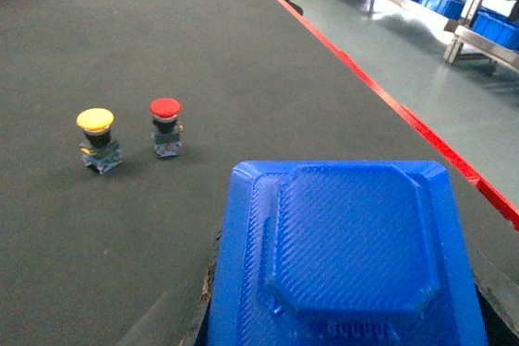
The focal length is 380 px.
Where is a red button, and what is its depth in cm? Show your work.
Pixel: (162, 108)
Endpoints: (150, 108), (181, 108)
Size in pixels = 181 - 150 = 31 px
Physical size ~ 3.8 cm
Distance = focal length * physical size / size in pixels = 380 * 3.8 / 31 = 46.6 cm
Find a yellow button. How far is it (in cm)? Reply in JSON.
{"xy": [95, 120], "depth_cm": 43.7}
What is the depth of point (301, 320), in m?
0.061
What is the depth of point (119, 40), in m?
0.801
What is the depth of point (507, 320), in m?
0.063
